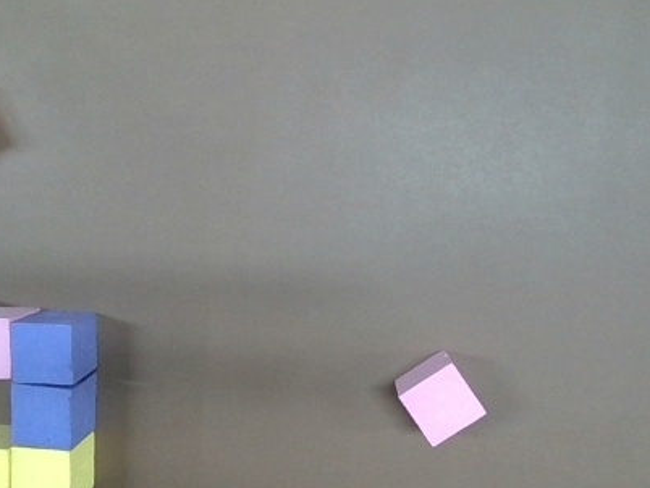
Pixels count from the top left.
[request] Jaw opening for the pink block near x=435, y=395? Measure in cm. Round it.
[reply] 6
[request] How far from the camera would you say the yellow block near x=52, y=479 is? Measure in cm. Round it.
[reply] 60
